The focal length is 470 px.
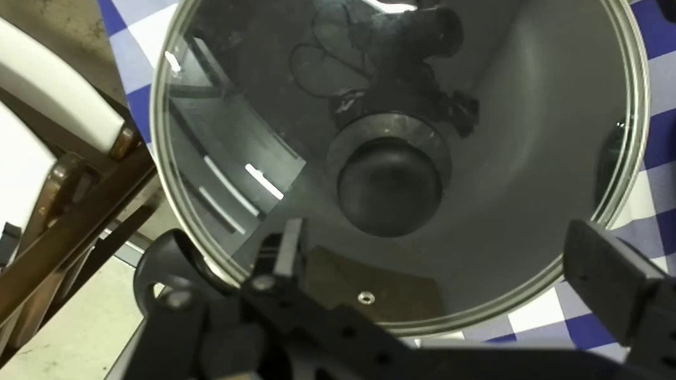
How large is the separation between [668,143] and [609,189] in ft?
0.402

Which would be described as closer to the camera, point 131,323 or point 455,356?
point 455,356

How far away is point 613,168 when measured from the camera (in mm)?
221

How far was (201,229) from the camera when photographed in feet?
0.885

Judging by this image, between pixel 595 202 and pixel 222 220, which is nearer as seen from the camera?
pixel 595 202

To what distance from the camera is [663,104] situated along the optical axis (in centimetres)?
29.7

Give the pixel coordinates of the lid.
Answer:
(511, 195)

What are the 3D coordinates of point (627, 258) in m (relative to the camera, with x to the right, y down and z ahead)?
(0.081, 0.019, 0.129)

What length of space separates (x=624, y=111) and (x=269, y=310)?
190 millimetres

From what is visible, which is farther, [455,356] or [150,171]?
[150,171]

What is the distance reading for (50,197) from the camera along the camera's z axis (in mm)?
586

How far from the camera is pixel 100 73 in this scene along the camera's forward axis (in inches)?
46.37

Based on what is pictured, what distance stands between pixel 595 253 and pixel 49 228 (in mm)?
639

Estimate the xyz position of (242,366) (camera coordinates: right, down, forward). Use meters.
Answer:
(-0.023, 0.043, 0.115)

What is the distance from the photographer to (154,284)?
321mm

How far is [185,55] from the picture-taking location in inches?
9.27

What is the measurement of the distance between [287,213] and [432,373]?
7.91 inches

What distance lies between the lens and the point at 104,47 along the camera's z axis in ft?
3.775
